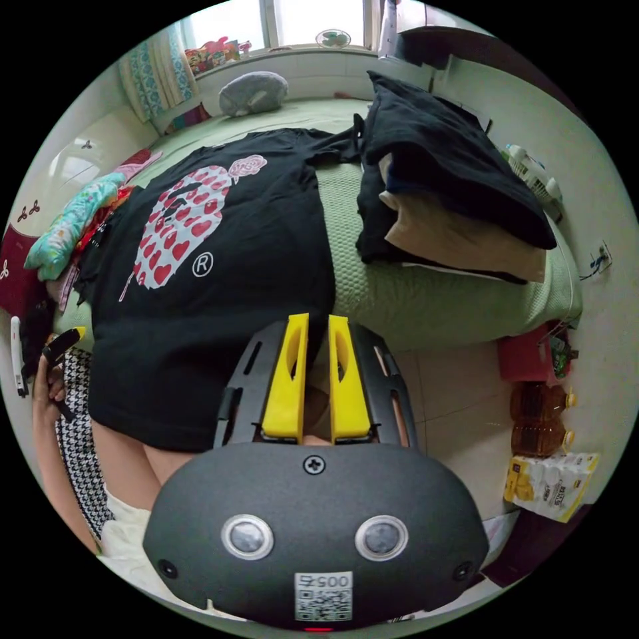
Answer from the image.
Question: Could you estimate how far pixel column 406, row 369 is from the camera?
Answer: 648 millimetres

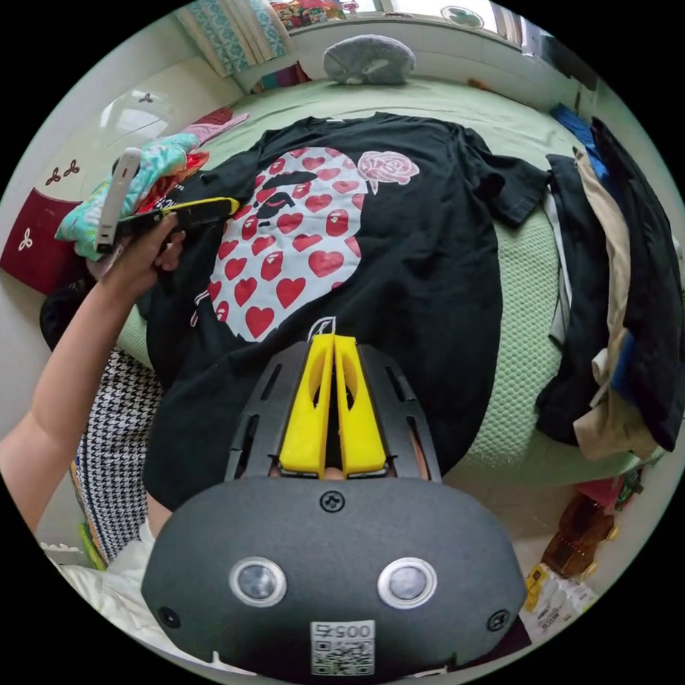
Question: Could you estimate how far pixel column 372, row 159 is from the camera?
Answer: 266 millimetres

